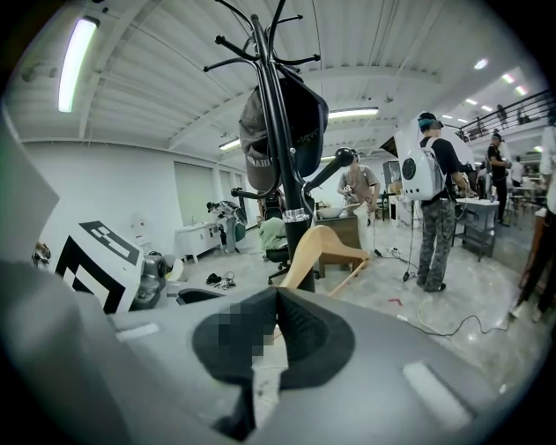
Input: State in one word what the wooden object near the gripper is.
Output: Hanger
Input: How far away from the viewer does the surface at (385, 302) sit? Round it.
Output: 1.0 metres
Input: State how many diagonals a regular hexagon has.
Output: A regular hexagon has nine diagonals.
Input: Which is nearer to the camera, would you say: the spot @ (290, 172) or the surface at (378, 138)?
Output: the spot @ (290, 172)
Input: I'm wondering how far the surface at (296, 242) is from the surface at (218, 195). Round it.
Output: 4.5 metres
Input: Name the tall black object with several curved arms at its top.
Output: A coat rack
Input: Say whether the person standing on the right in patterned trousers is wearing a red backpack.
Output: No, the backpack that person is wearing is white.
